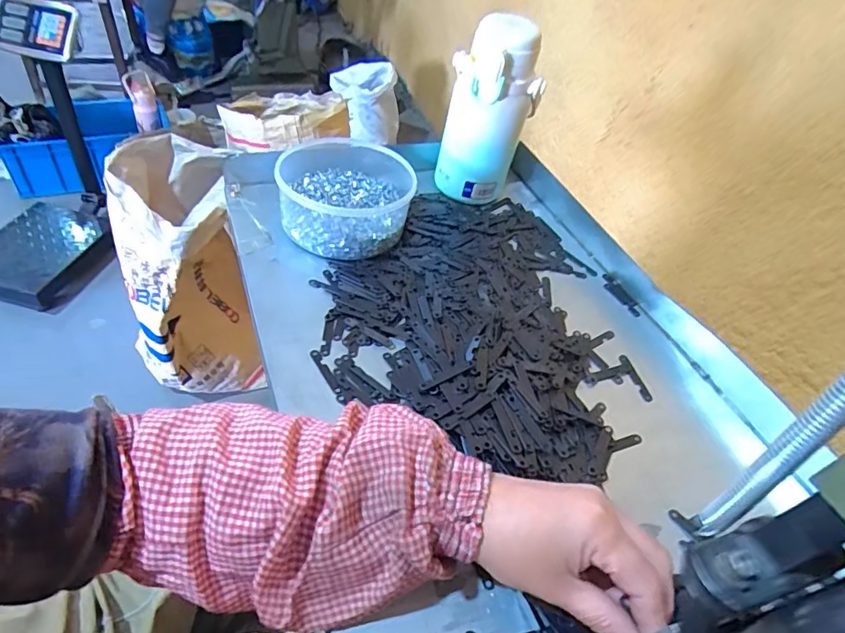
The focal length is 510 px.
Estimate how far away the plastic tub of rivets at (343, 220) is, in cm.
58.4
